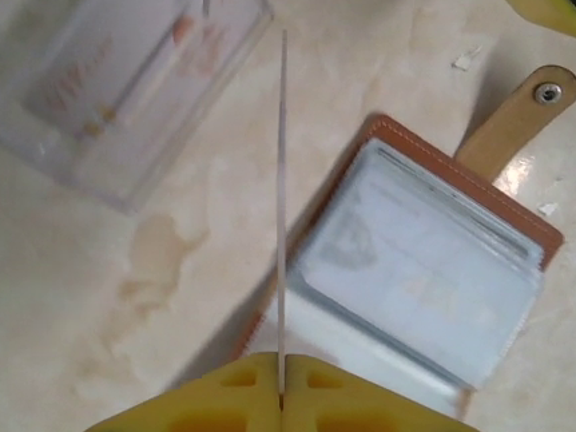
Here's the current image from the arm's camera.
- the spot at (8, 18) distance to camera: 20.5cm
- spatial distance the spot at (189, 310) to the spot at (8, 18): 14.0cm
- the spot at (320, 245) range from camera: 21.4cm
